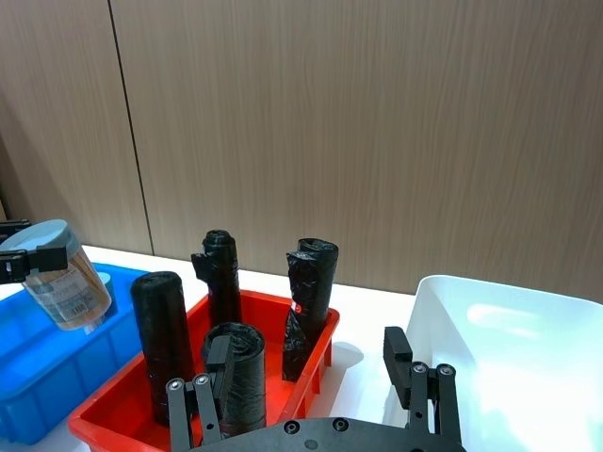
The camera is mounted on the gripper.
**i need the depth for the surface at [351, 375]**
17.8 in.

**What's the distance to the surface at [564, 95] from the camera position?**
17.9 in.

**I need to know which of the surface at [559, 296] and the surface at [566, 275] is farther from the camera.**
The surface at [566, 275].

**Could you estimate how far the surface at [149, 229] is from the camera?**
28.9 in.

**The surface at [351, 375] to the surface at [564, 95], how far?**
17.1 in.

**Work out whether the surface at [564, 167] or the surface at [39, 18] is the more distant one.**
The surface at [39, 18].

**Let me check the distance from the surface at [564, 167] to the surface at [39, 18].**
34.0 in.

